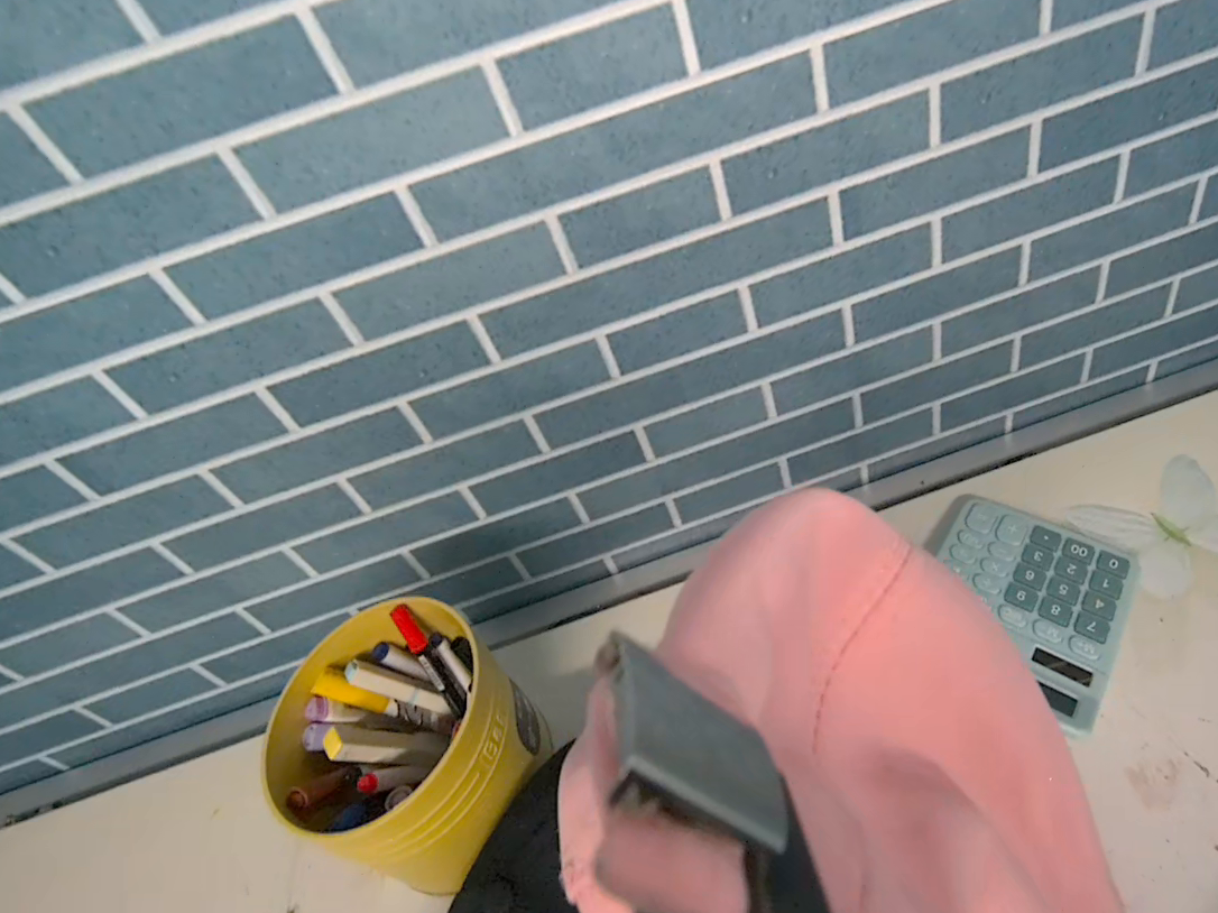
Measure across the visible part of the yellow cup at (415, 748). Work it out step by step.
Real size ≈ 13.6 cm
Endpoints: (297, 669), (505, 809)
Size in the image = √((505 − 297)² + (809 − 669)²) = 251 px
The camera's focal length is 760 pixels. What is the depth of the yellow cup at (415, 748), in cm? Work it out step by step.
Depth = focal length × real size ÷ size in the image = 760 × 13.6 ÷ 251 = 41.2 cm
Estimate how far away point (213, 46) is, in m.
0.32
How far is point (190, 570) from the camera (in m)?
0.51
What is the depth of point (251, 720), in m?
0.60
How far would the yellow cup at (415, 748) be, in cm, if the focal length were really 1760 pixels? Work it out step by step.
Depth = focal length × real size ÷ size in the image = 1760 × 13.6 ÷ 251 = 95.4 cm
